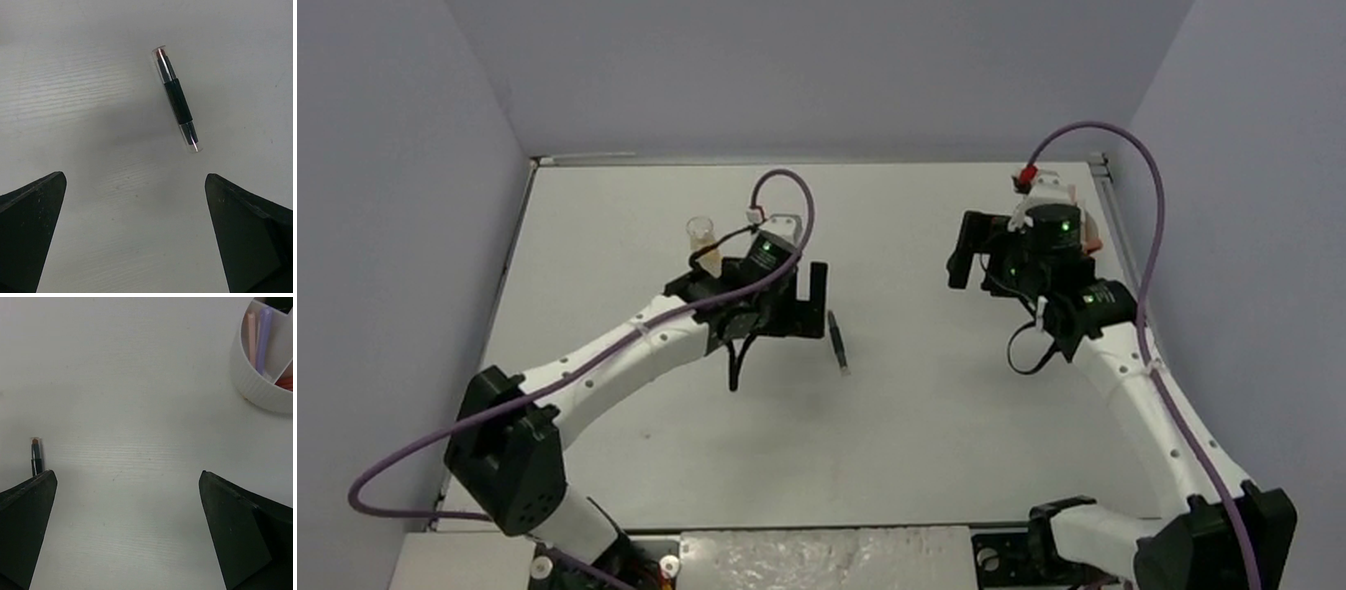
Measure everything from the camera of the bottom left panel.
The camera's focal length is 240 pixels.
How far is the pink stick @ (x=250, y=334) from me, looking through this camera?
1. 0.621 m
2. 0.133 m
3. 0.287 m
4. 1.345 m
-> 3.
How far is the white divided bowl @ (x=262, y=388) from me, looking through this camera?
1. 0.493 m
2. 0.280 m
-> 2.
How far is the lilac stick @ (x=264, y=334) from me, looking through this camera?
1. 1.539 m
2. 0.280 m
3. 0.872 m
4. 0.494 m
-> 2.
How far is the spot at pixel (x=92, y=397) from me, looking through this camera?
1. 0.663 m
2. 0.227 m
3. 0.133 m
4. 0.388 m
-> 4.
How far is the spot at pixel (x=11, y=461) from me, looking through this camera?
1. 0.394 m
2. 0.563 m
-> 1.
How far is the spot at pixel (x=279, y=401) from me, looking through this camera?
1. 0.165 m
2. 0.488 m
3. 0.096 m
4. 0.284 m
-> 4.
